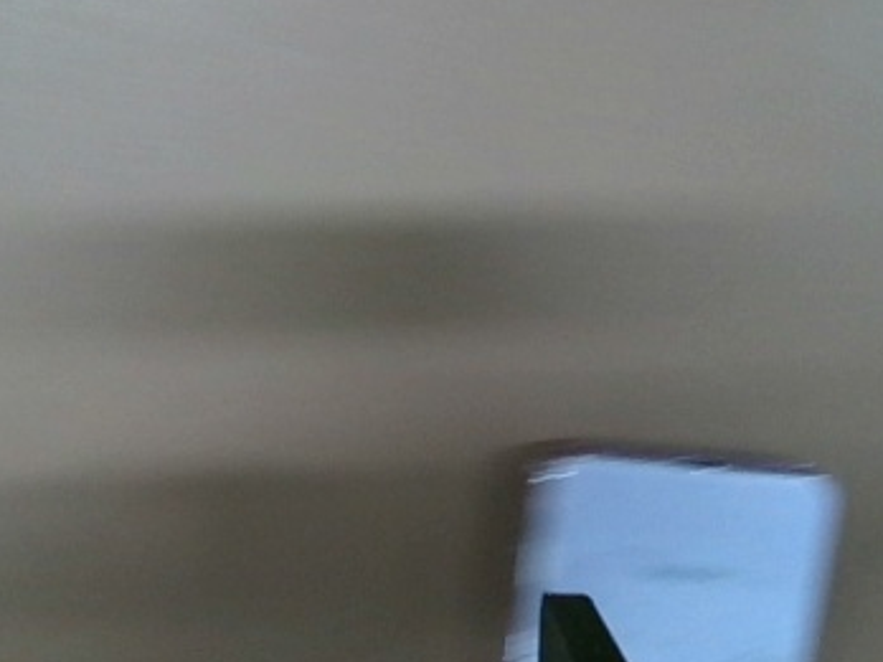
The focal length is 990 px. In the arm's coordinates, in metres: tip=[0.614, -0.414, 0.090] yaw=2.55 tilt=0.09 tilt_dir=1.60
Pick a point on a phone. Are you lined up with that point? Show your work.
Phone: at (701, 554)
Spot straight below the gripper: (253, 411)
Error right in the picture ≈ 0.117 m
Error up in the picture ≈ -0.036 m
Picture right, in the arm's axes = (cos(yaw), sin(yaw)) = (cos(2.55), sin(2.55)) = (-0.830, 0.558)
Picture up, in the arm's axes = (-sin(yaw), cos(yaw)) = (-0.558, -0.830)
Move = error right * picture right + error up * picture up = 0.117 * (-0.830, 0.558) + (-0.036) * (-0.558, -0.830) = (-0.077, 0.095) m
Goal = tip + move = (0.614, -0.414) + (-0.077, 0.095) = (0.537, -0.319) m
Distance to move = sqrt((-0.077)^2 + 0.095^2) = 0.122 m
Lined up (within 0.02 m)? 0.122 >= 0.02, so no
